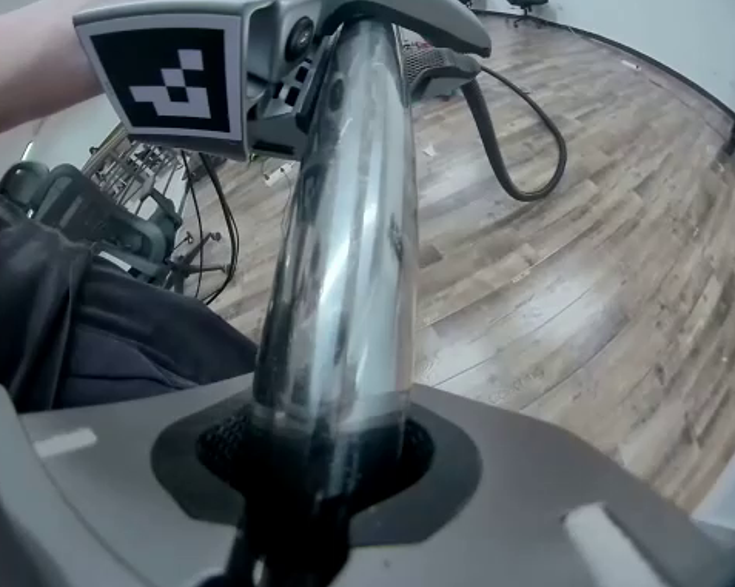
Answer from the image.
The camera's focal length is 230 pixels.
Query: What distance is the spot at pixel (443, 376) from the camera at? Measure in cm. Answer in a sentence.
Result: Measured from the camera, the spot at pixel (443, 376) is 79.0 cm away.
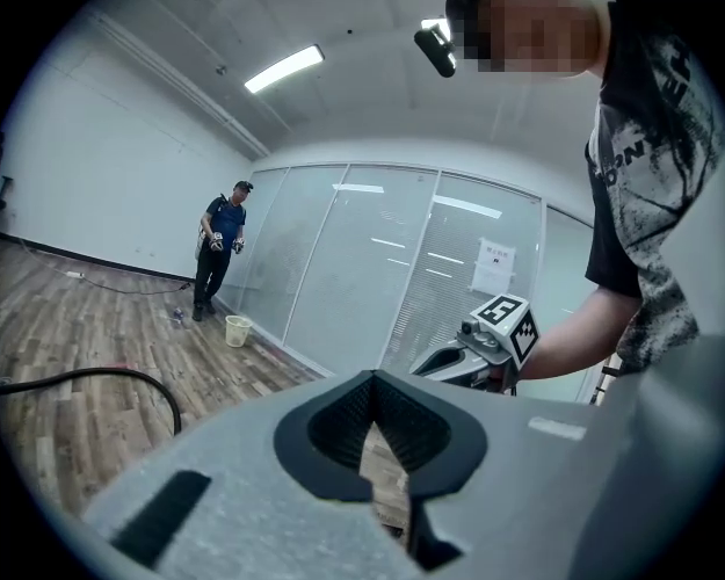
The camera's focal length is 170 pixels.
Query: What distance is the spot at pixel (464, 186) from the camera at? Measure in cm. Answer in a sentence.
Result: Measured from the camera, the spot at pixel (464, 186) is 139.3 cm away.
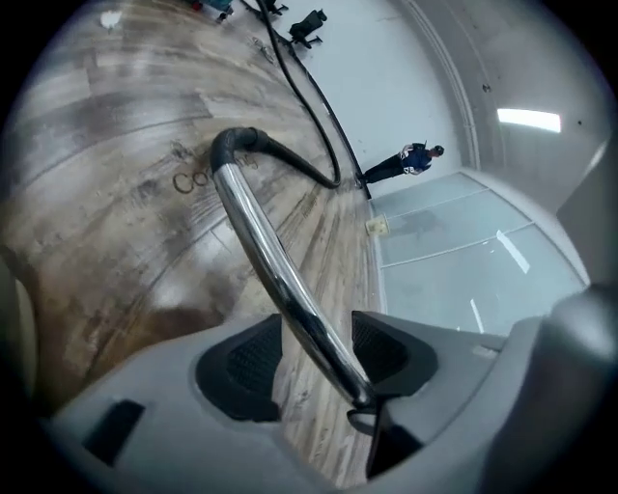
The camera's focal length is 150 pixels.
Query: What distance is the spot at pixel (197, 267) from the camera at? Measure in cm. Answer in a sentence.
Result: Measured from the camera, the spot at pixel (197, 267) is 15.8 cm away.
